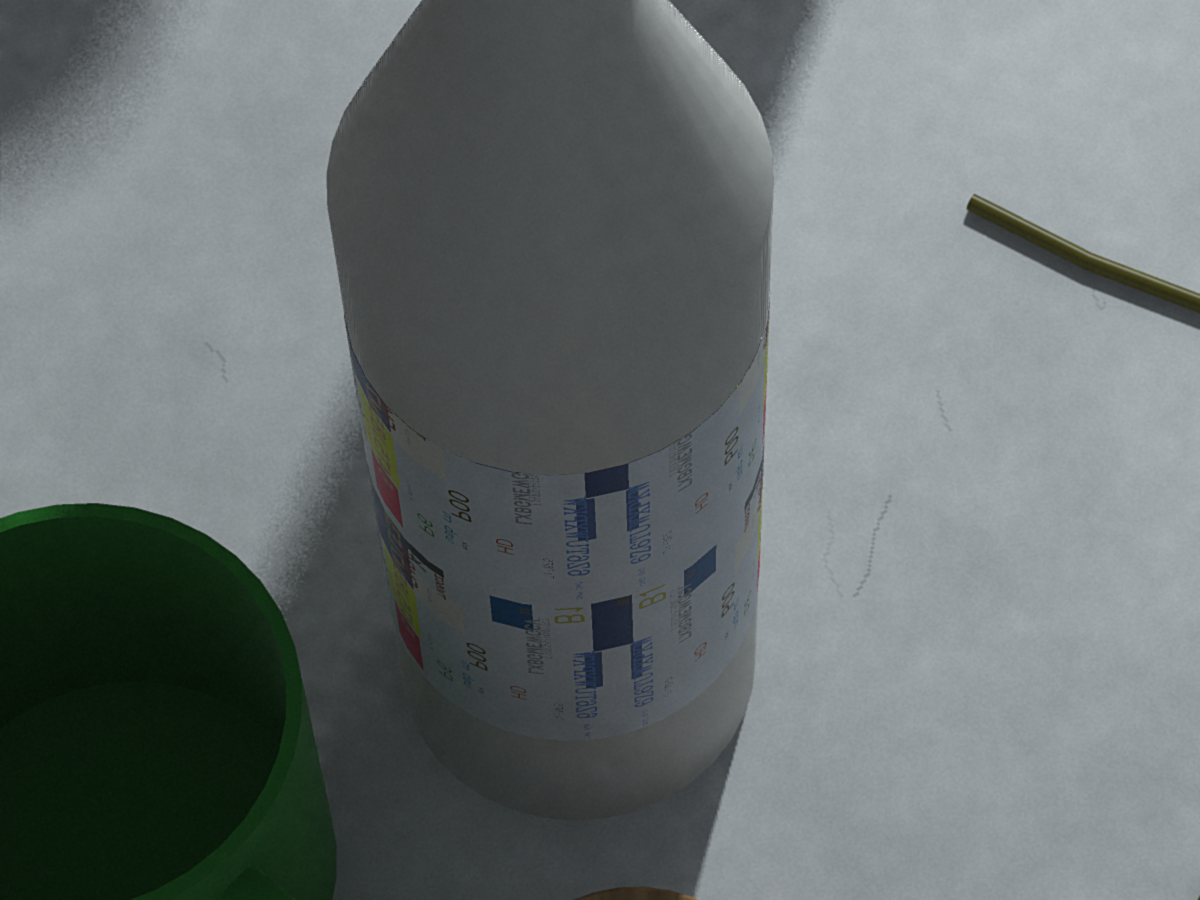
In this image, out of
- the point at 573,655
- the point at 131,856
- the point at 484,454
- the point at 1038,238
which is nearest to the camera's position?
the point at 484,454

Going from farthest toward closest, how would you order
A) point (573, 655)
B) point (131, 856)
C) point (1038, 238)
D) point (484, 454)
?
point (1038, 238)
point (131, 856)
point (573, 655)
point (484, 454)

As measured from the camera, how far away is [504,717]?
2.373 feet

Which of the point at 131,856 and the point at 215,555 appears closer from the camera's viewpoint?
the point at 215,555

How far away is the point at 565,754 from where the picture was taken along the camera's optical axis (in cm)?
73.3

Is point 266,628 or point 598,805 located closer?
point 266,628

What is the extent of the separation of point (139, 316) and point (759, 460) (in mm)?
196

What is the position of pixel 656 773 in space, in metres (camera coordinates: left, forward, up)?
(-0.012, 0.751, -0.067)

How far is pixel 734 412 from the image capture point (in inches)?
25.42

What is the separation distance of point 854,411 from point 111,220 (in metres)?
0.177

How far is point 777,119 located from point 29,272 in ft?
0.577

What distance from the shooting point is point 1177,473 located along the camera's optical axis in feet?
2.623

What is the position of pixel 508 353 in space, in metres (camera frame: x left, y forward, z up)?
(0.015, 0.599, 0.016)

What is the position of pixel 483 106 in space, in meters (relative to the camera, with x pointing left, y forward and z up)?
(0.018, 0.571, 0.054)

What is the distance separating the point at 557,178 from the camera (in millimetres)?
577

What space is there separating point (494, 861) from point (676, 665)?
0.241ft

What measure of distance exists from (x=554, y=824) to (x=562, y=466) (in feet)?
0.502

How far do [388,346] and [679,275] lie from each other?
0.176 ft

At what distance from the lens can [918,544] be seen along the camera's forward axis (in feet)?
2.599

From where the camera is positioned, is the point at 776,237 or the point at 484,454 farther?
the point at 776,237

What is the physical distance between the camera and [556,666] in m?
0.698

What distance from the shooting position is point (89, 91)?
85.5cm

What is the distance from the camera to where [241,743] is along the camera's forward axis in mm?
768
